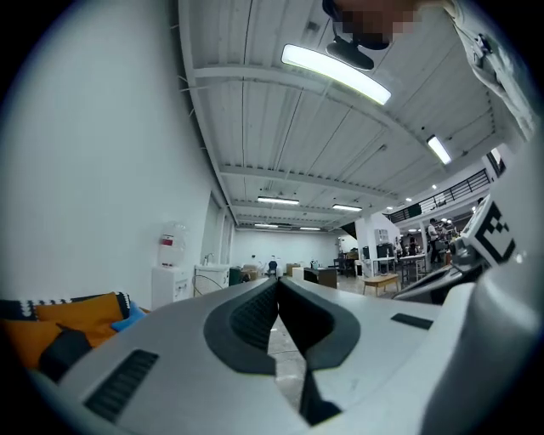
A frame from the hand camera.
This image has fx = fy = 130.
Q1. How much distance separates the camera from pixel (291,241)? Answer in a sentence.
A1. The depth of pixel (291,241) is 5.1 metres.

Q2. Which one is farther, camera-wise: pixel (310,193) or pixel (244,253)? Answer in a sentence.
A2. Between pixel (244,253) and pixel (310,193), the one that lies farther from the camera is pixel (244,253).

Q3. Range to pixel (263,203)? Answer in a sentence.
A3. Pixel (263,203) sits 4.4 metres from the camera.

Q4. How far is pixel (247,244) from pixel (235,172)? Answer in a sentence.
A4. Measured point to point, pixel (247,244) and pixel (235,172) are 3.1 metres apart.

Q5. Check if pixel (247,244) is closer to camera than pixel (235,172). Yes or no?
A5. no

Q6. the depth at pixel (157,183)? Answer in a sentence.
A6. The camera is separated from pixel (157,183) by 1.0 metres.

